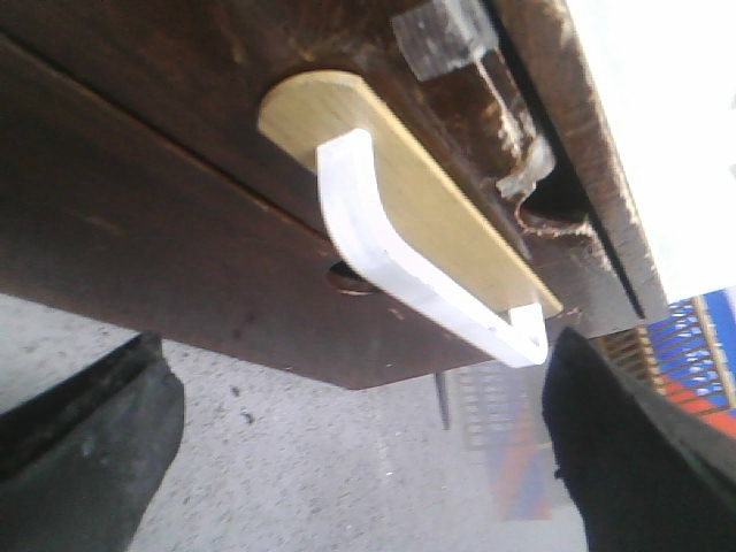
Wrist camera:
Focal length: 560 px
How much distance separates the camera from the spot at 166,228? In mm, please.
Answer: It's roughly 176 mm from the lens.
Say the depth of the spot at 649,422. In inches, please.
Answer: That's 3 in.
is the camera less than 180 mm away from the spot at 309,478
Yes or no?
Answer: no
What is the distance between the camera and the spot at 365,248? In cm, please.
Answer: Roughly 14 cm.
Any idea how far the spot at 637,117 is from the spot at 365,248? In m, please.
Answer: Around 0.08 m.
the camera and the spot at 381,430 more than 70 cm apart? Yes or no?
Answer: no
